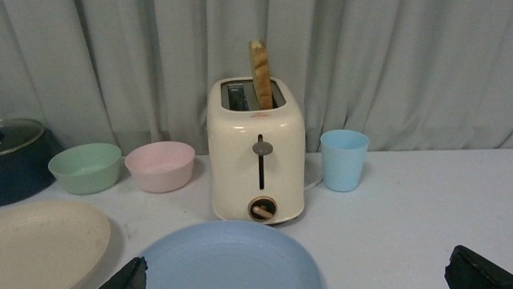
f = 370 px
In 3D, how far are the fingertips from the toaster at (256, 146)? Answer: Around 13.7in.
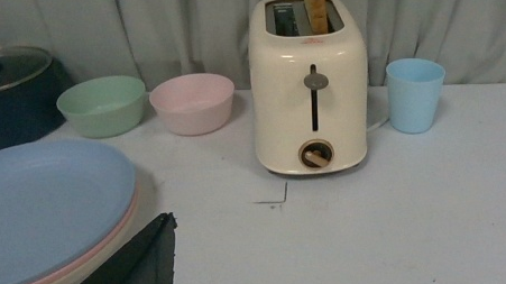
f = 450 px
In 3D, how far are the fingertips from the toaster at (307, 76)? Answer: Around 13.6in.
